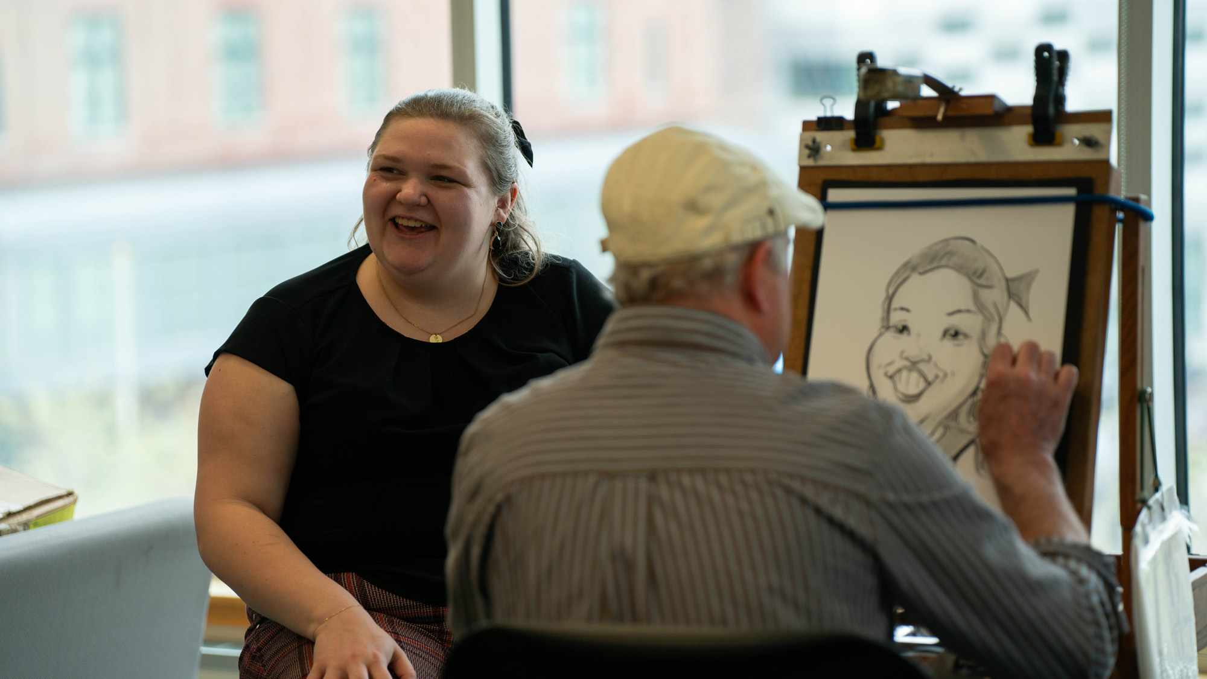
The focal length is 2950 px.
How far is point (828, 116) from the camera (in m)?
4.147
